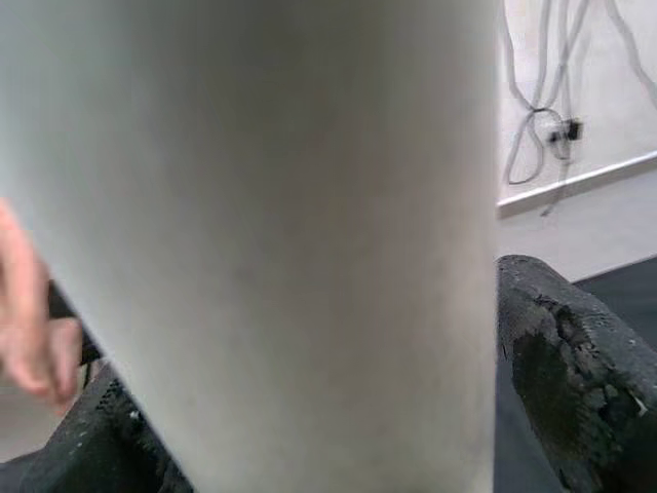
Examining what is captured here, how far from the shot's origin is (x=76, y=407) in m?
0.06

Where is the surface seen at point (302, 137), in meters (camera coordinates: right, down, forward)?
(-0.003, -0.011, 0.044)

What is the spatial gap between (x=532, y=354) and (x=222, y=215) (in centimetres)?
5.5

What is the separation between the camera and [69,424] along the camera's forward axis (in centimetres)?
6.1

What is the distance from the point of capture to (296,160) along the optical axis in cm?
4.5

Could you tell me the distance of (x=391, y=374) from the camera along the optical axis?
5.8 centimetres

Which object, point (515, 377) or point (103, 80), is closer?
point (103, 80)

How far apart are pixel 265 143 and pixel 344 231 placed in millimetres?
13

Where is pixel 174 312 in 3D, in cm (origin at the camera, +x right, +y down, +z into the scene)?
(-2.0, 0.9, 5.2)

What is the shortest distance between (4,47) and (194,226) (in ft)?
0.08

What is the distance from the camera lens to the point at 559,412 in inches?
2.51

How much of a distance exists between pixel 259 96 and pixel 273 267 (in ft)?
0.06

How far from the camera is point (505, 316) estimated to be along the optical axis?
0.07 meters

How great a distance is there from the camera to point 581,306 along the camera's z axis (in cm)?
6.6

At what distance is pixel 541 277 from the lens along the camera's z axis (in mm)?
76

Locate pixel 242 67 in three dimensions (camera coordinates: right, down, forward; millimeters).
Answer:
(-9, -17, 42)

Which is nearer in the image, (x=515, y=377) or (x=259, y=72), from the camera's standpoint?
(x=259, y=72)

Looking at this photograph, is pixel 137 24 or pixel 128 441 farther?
pixel 128 441

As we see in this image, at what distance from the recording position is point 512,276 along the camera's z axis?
7.8 cm

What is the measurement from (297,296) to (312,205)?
0.039 feet

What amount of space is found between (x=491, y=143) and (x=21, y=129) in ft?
0.19
